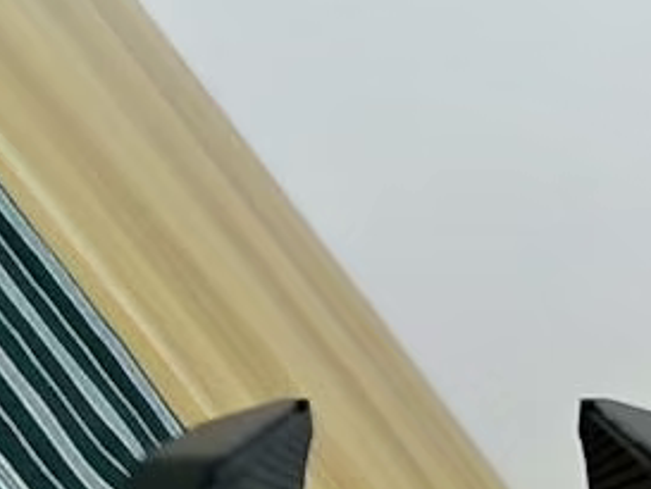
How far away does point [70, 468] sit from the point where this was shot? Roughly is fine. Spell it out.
Twenty-six centimetres
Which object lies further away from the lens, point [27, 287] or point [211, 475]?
Point [27, 287]
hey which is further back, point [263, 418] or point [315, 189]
Point [315, 189]
